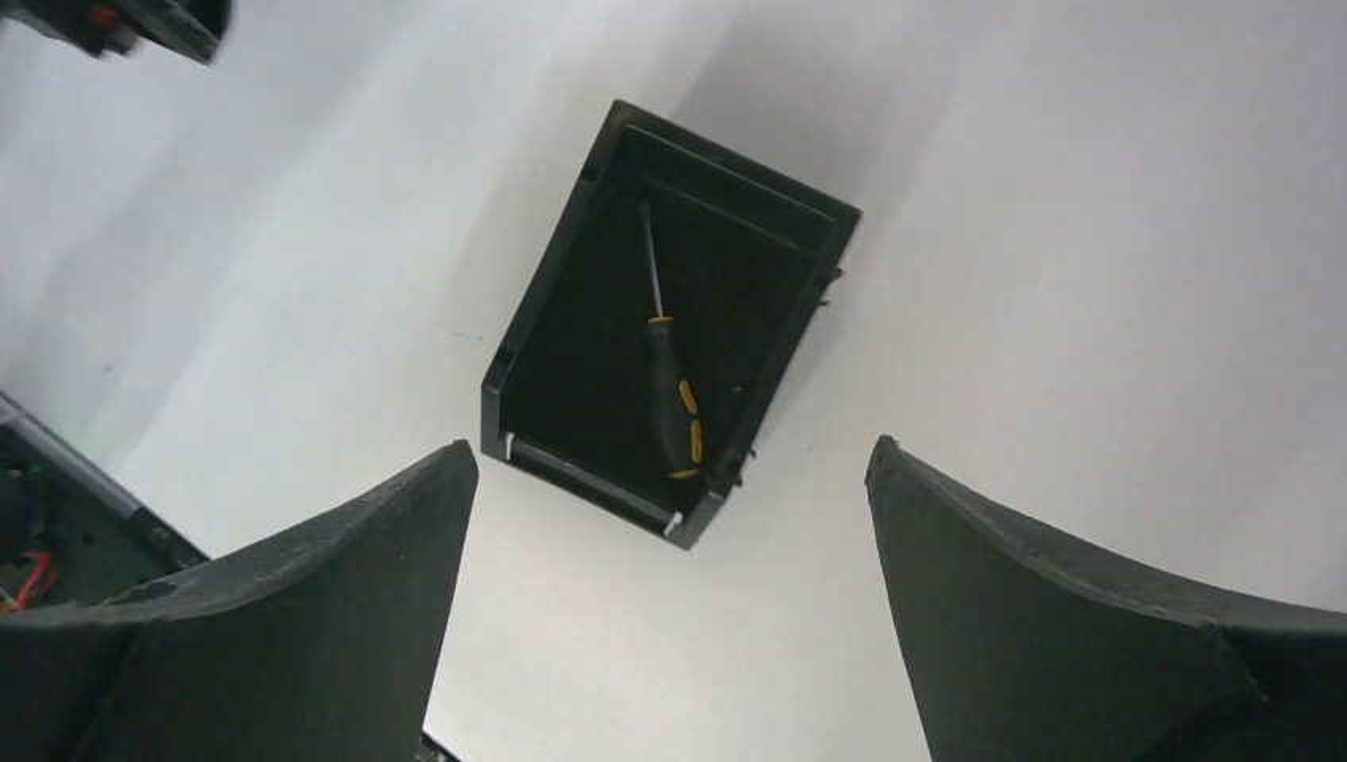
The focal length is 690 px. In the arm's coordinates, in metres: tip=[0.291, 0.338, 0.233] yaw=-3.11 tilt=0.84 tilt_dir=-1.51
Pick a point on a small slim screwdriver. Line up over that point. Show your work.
Small slim screwdriver: pixel (675, 419)
Spot straight below the gripper: (691, 393)
Offset right in the image ≈ -0.007 m
Offset up in the image ≈ -0.013 m
Image right, in the arm's axes = (cos(yaw), sin(yaw)) = (cos(-3.11), sin(-3.11)) = (-1.000, -0.032)
Image up, in the arm's axes = (-sin(yaw), cos(yaw)) = (0.032, -1.000)
Move = offset right · image right + offset up · image up = -0.007 · (-1.000, -0.032) + (-0.013) · (0.032, -1.000) = (0.007, 0.013) m
New position = tip + move = (0.291, 0.338) + (0.007, 0.013) = (0.298, 0.351) m
Distance to move = √(0.007² + 0.013²) = 0.015 m
Lined up to begin with (within 0.02 m)? 0.015 < 0.02, so yes
